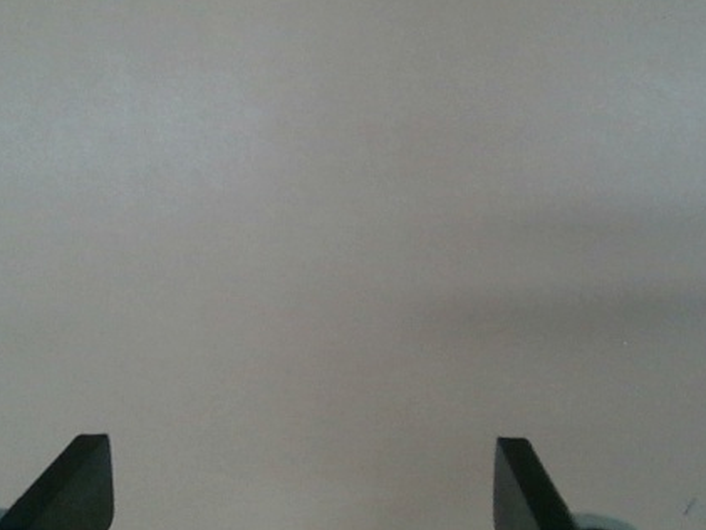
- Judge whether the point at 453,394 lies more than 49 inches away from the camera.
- No
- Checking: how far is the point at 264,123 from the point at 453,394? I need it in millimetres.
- 315 millimetres
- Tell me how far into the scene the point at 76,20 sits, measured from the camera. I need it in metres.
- 0.589 metres
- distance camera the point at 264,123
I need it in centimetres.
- 60.0 centimetres
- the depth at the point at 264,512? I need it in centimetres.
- 65.5 centimetres
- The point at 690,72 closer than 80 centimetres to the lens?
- Yes
